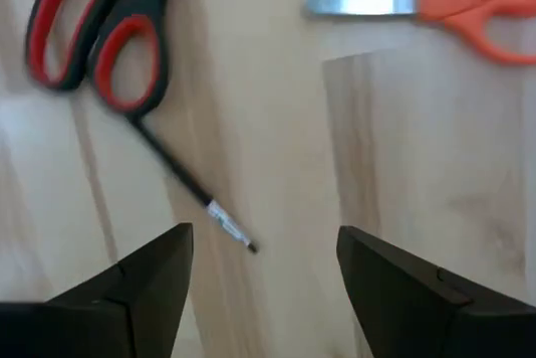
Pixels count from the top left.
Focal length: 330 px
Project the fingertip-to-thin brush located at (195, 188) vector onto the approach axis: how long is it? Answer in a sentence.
Looking down the gripper's axis, the fingertips are behind the thin brush located at (195, 188) by 6.4 cm.

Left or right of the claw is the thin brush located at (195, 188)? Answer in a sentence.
Relative to the end effector, the thin brush located at (195, 188) falls on the left.

